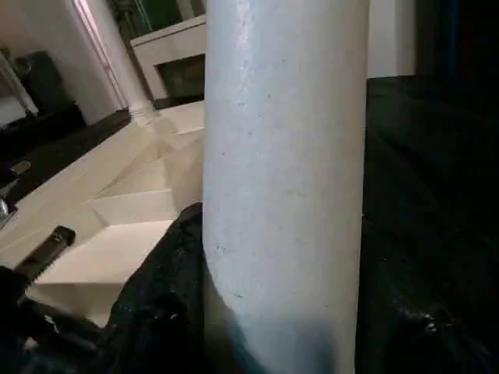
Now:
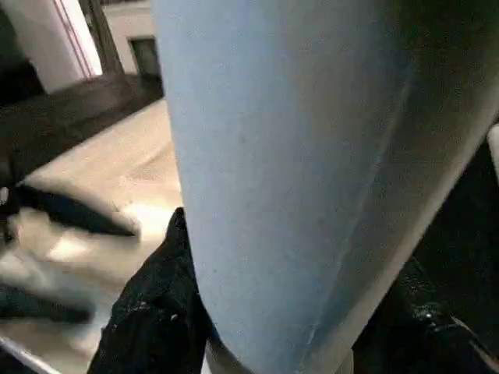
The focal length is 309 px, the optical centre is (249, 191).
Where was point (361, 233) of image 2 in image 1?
moved
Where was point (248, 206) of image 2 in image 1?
moved
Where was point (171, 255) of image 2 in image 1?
on the gripper
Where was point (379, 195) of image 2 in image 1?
moved
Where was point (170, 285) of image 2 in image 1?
on the gripper
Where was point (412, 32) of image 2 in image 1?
moved
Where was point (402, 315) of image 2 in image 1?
on the gripper
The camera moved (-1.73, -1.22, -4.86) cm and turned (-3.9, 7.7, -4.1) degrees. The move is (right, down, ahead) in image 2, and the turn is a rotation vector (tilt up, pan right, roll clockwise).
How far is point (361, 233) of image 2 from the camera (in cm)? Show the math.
Same point in image 1: it moved, so can't triangulate
Depth by eye ≈ 5.0 cm
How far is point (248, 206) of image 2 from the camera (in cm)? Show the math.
Same point in image 1: it moved, so can't triangulate
Depth by eye ≈ 5.0 cm
